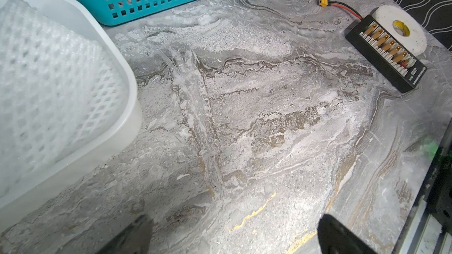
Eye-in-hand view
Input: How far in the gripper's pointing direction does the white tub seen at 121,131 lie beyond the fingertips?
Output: Looks like 68 mm.
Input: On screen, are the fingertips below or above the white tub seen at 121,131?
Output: In the photo, the fingertips are below the white tub seen at 121,131.
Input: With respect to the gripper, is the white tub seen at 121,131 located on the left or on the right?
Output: I'd say left.
